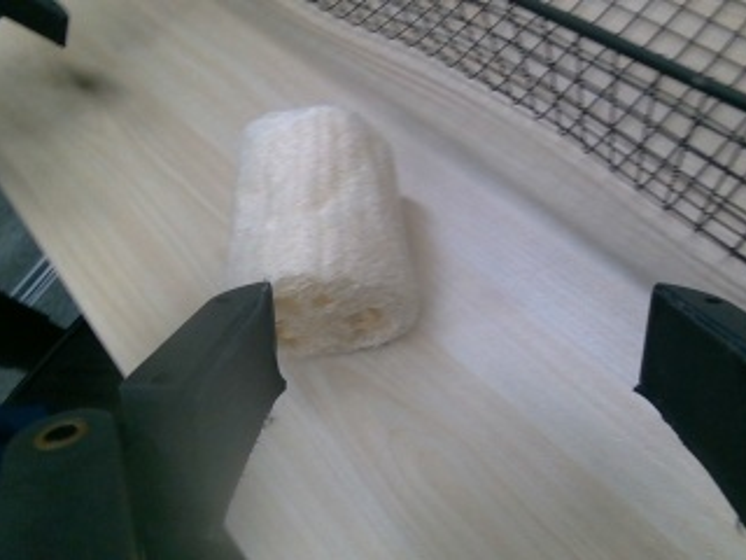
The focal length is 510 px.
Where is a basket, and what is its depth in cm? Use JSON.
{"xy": [679, 115], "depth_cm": 19.7}
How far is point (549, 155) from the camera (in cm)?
21.0
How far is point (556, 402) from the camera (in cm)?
17.6
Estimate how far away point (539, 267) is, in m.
0.195
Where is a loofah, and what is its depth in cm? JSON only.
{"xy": [322, 220], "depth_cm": 16.1}
